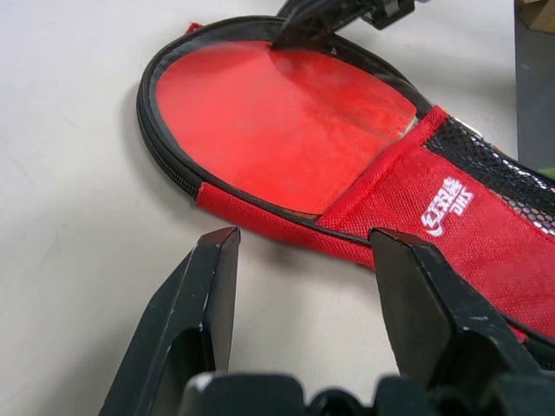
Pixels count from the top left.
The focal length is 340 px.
real distance the spot at pixel (149, 136) to the spot at pixel (362, 215):
105mm
the spot at pixel (201, 183) camera range:
144mm
closer: the spot at pixel (496, 40) or the spot at pixel (267, 270):
The spot at pixel (267, 270)
lens-to-spot at pixel (448, 249) distance:
161mm
Euclidean distance the spot at pixel (201, 183) to the spot at pixel (496, 40):
345mm
